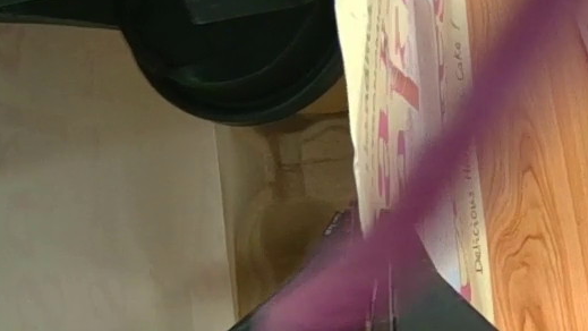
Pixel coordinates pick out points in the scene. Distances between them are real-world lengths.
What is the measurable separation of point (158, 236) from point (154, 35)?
0.517ft

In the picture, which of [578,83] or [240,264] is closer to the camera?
[240,264]

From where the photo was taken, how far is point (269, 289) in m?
0.379

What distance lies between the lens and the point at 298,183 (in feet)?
1.275

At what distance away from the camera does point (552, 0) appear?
17.66 inches

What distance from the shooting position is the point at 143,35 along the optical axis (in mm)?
236

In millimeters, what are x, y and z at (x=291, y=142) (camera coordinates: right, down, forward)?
(0, -12, 390)

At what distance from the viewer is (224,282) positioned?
375 mm

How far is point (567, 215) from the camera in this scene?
1.403 ft

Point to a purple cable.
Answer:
(502, 49)

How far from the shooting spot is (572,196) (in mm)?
431

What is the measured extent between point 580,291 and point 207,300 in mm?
219

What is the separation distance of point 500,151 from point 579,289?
9.5cm

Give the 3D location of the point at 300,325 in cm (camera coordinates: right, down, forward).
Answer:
(0.1, 2.0, 9.0)

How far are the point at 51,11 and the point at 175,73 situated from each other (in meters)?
0.041

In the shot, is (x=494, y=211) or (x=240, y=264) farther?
(x=494, y=211)

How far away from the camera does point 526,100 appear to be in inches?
17.11
